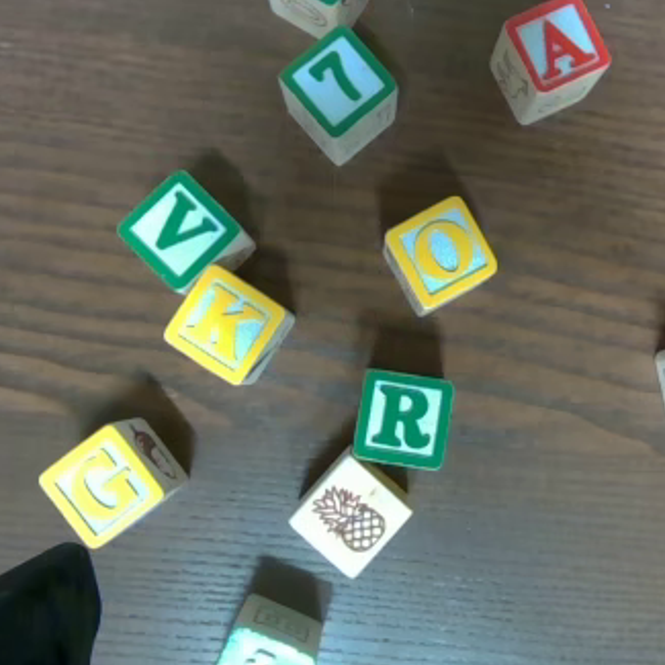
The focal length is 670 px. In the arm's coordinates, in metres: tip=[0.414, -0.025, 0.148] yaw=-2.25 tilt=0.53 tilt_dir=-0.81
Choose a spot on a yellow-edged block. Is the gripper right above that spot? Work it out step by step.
Yellow-edged block: at (440, 258)
Where the gripper would land: (378, 476)
Offset right in the image ≈ 0.020 m
Offset up in the image ≈ 0.073 m
Image right, in the arm's axes = (cos(yaw), sin(yaw)) = (cos(-2.25), sin(-2.25)) = (-0.628, -0.778)
Image up, in the arm's axes = (-sin(yaw), cos(yaw)) = (0.778, -0.628)
Move = offset right · image right + offset up · image up = 0.020 · (-0.628, -0.778) + 0.073 · (0.778, -0.628) = (0.044, -0.061) m
Target = tip + move = (0.414, -0.025) + (0.044, -0.061) = (0.458, -0.086) m
Distance to move = √(0.044² + (-0.061)²) = 0.075 m
Lined up (within 0.02 m)? 0.075 ≥ 0.02, so no
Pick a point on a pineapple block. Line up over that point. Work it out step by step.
Pineapple block: at (355, 512)
Where the gripper would land: (378, 476)
Offset right in the image ≈ -0.008 m
Offset up in the image ≈ -0.013 m
Image right, in the arm's axes = (cos(yaw), sin(yaw)) = (cos(-2.25), sin(-2.25)) = (-0.628, -0.778)
Image up, in the arm's axes = (-sin(yaw), cos(yaw)) = (0.778, -0.628)
Move = offset right · image right + offset up · image up = -0.008 · (-0.628, -0.778) + (-0.013) · (0.778, -0.628) = (-0.005, 0.014) m
Target = tip + move = (0.414, -0.025) + (-0.005, 0.014) = (0.409, -0.011) m
Distance to move = √((-0.005)² + 0.014²) = 0.015 m
Lined up already (within 0.02 m)? 0.015 < 0.02, so yes
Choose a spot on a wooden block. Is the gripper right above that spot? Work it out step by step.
Wooden block: at (109, 481)
Where the gripper would land: (378, 476)
Offset right in the image ≈ -0.087 m
Offset up in the image ≈ -0.004 m
Image right, in the arm's axes = (cos(yaw), sin(yaw)) = (cos(-2.25), sin(-2.25)) = (-0.628, -0.778)
Image up, in the arm's axes = (-sin(yaw), cos(yaw)) = (0.778, -0.628)
Move = offset right · image right + offset up · image up = -0.087 · (-0.628, -0.778) + (-0.004) · (0.778, -0.628) = (0.052, 0.070) m
Target = tip + move = (0.414, -0.025) + (0.052, 0.070) = (0.466, 0.045) m
Distance to move = √(0.052² + 0.070²) = 0.087 m
Lined up (within 0.02 m)? 0.087 ≥ 0.02, so no
